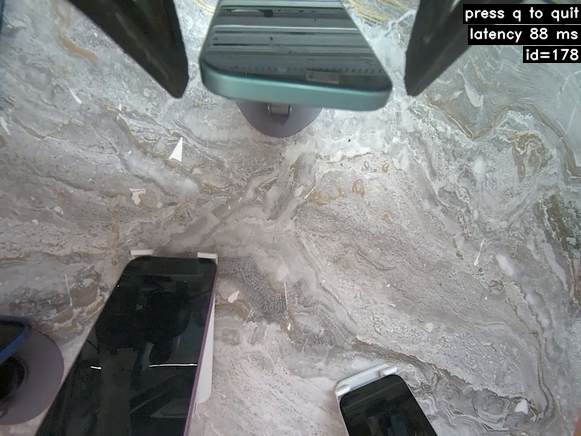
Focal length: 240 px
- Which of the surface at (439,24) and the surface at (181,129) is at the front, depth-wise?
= surface at (439,24)
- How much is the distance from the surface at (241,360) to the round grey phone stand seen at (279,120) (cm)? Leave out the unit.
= 21.8
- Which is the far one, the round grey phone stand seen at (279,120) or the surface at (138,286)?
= round grey phone stand seen at (279,120)
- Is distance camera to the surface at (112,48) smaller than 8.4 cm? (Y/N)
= N
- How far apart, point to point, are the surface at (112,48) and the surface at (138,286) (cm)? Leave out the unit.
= 17.7
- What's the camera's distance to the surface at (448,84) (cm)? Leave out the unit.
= 24.6
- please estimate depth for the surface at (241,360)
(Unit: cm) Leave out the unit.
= 23.9
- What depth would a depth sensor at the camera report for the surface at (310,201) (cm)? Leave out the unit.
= 23.5
